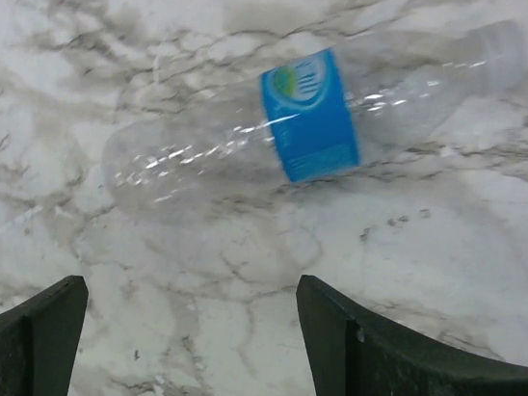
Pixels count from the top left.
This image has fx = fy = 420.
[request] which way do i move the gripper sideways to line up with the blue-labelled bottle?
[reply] right
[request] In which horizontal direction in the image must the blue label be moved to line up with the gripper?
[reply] left
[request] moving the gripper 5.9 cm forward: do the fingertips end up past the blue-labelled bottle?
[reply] no
